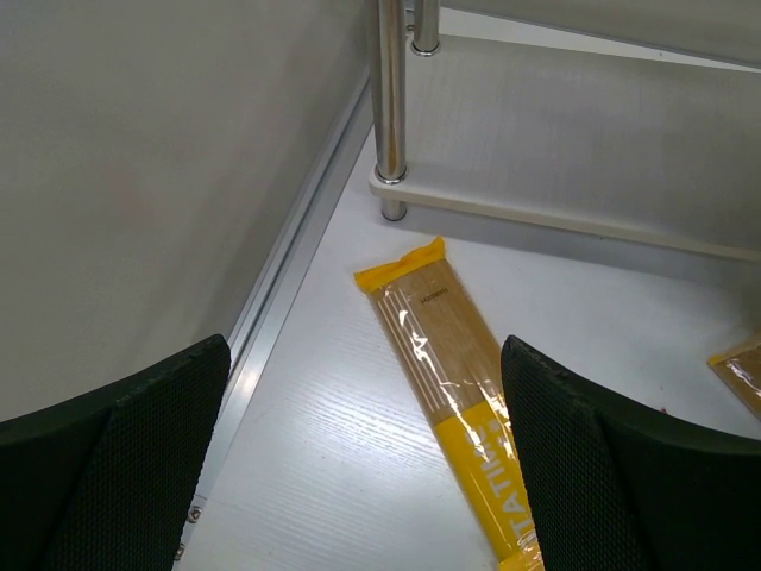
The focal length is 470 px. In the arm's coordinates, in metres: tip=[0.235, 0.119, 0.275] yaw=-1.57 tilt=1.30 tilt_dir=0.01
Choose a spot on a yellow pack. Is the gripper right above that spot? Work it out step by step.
Yellow pack: at (447, 393)
Spot straight below the gripper: (387, 440)
Error right in the image ~ 0.050 m
Error up in the image ~ 0.035 m
Image right, in the arm's axes = (cos(yaw), sin(yaw)) = (cos(-1.57), sin(-1.57)) = (0.001, -1.000)
Image up, in the arm's axes = (-sin(yaw), cos(yaw)) = (1.000, 0.001)
Move = error right * image right + error up * image up = 0.050 * (0.001, -1.000) + 0.035 * (1.000, 0.001) = (0.035, -0.050) m
New position = tip + move = (0.235, 0.119) + (0.035, -0.050) = (0.270, 0.069) m
Length of the move = sqrt(0.035**2 + (-0.050)**2) = 0.061 m
Lined up (within 0.02 m)? 0.061 >= 0.02, so no
